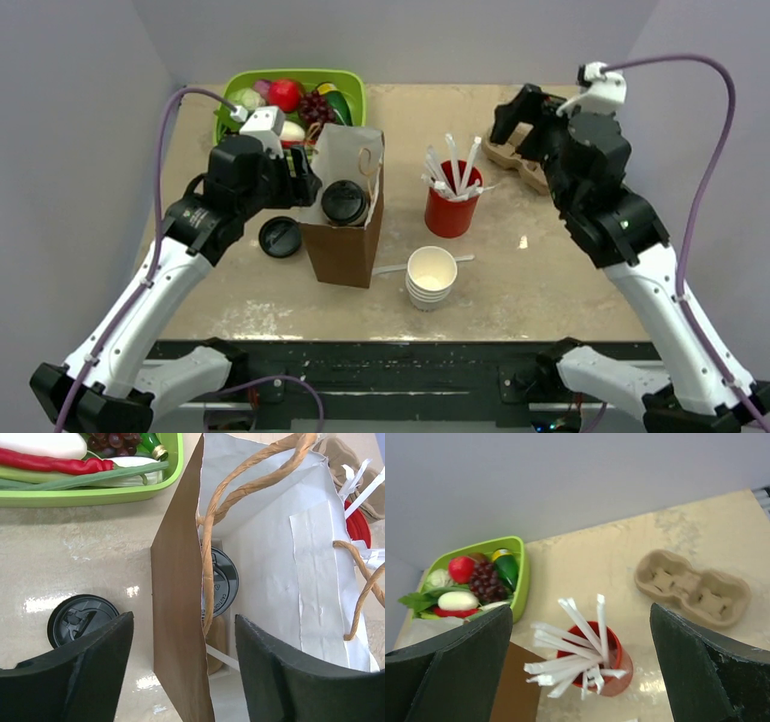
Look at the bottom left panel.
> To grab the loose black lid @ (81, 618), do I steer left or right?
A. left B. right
A
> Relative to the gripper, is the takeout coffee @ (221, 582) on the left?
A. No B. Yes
A
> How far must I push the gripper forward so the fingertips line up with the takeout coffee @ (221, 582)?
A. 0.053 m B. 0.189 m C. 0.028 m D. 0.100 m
D
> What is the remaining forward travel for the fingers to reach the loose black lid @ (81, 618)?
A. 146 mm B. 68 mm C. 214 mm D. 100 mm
D
